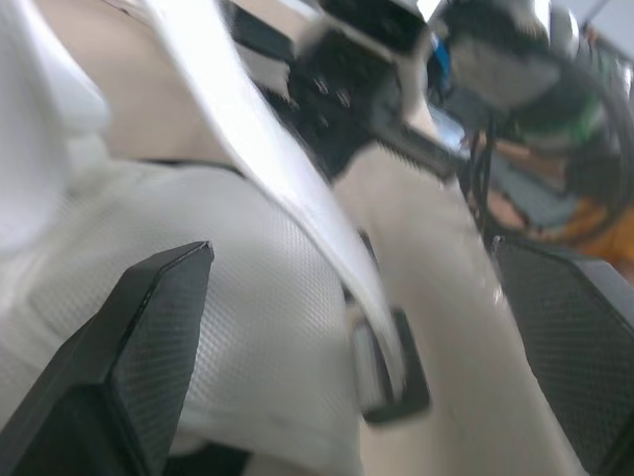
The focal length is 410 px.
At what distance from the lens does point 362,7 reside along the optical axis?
151mm

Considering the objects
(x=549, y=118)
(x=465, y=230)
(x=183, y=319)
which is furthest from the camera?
(x=465, y=230)

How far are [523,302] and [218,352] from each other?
0.068 metres

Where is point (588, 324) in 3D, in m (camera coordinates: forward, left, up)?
(0.066, -0.045, -0.014)

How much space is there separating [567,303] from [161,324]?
72mm

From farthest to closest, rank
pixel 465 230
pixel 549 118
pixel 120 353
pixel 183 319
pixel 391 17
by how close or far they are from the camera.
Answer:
pixel 465 230 > pixel 549 118 > pixel 391 17 > pixel 183 319 > pixel 120 353

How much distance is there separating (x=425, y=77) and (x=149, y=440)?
0.176 meters

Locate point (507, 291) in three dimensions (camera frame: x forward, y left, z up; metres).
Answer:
(0.094, -0.044, -0.012)

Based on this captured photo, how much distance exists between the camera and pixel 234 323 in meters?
0.099

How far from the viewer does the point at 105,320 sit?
6.4 cm

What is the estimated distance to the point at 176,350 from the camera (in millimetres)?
78

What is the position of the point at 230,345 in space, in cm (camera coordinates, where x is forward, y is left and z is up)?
(9.6, 2.0, -2.5)

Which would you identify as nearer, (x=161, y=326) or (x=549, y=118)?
(x=161, y=326)

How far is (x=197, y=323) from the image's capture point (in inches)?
3.51

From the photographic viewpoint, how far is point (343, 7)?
0.503 ft

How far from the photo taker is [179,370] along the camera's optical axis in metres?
0.079

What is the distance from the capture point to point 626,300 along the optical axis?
0.210 ft

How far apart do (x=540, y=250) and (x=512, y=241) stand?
1.0cm

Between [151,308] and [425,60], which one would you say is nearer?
[151,308]

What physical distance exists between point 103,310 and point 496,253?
8.9 cm

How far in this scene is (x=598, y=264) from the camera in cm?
7.2
